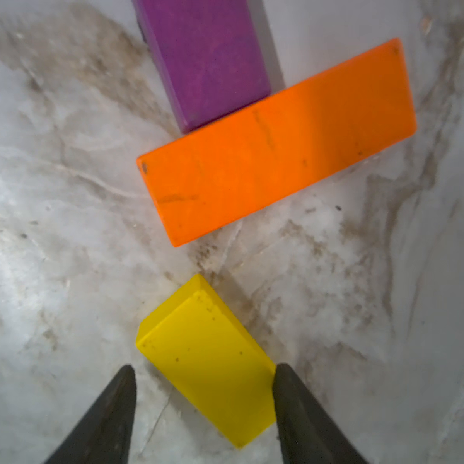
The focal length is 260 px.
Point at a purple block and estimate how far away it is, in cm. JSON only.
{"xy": [206, 60], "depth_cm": 7.3}
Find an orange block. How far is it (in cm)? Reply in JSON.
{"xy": [278, 140], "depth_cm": 8.0}
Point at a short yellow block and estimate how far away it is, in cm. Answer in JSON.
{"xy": [210, 358], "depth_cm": 8.9}
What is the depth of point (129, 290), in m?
0.099
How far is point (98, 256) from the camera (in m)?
0.095
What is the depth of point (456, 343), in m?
0.125
